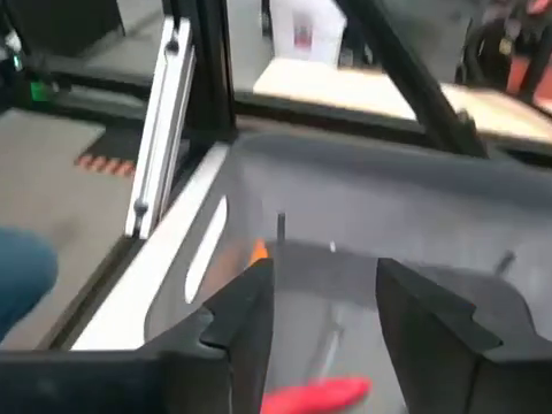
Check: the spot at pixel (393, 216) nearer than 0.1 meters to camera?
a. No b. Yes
a. No
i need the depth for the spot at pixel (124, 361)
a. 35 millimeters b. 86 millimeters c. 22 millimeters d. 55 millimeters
a. 35 millimeters
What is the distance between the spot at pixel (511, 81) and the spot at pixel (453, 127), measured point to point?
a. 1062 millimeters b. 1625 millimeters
b. 1625 millimeters
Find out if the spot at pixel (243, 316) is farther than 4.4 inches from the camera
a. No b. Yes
a. No
